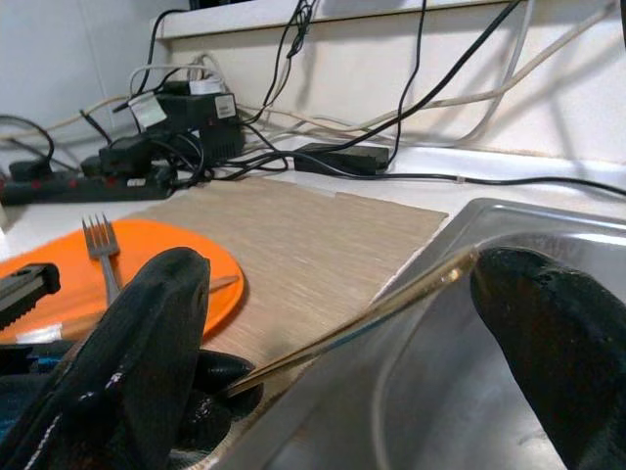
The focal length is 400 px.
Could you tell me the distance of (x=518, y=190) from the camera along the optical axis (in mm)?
456

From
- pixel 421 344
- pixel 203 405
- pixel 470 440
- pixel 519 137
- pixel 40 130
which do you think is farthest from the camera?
pixel 40 130

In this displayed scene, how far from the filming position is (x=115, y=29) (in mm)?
701

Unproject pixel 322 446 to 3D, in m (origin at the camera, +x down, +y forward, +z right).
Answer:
(0.100, 0.182, 0.004)

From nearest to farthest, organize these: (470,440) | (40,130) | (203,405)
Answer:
(203,405)
(470,440)
(40,130)

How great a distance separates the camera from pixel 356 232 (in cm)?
39.1

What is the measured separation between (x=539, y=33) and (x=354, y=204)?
26.4cm

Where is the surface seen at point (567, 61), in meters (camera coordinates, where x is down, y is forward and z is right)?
(-0.181, 0.399, 0.266)

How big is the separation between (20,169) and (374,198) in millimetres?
506

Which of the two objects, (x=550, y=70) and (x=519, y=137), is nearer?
(x=550, y=70)

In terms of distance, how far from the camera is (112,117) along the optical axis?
28.05 inches

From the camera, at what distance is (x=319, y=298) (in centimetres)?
29.3

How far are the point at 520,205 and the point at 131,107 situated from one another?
23.15 inches

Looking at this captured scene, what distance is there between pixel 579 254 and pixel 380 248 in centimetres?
19.1

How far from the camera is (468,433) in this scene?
355 mm

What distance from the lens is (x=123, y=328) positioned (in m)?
0.063

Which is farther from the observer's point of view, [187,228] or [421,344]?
[187,228]

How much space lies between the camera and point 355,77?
0.544m

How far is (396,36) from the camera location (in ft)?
1.586

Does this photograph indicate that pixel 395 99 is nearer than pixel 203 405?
No

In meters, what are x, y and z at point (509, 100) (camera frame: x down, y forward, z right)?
(-0.156, 0.447, 0.229)

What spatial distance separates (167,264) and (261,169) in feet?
1.669

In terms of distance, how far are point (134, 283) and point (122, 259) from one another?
0.324 m
